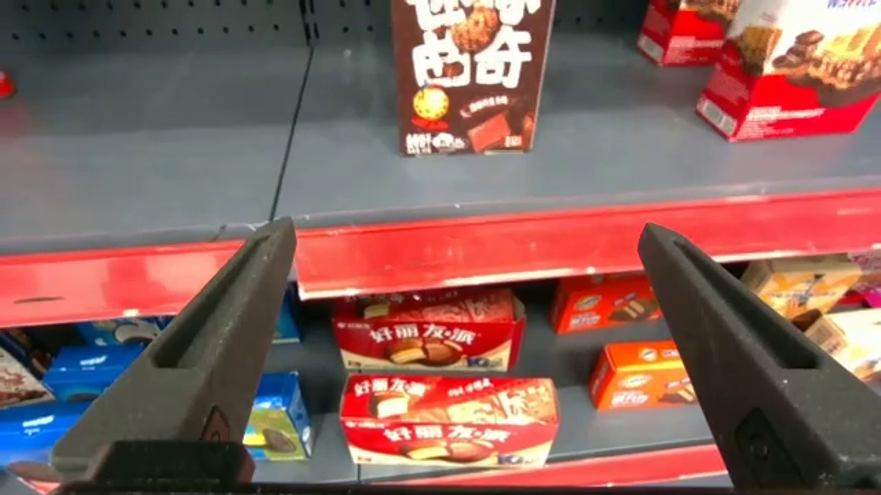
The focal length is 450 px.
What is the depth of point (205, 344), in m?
0.082
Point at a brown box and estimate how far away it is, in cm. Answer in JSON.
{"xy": [470, 43], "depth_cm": 25.8}
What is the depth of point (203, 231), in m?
0.257
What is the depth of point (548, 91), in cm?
38.9
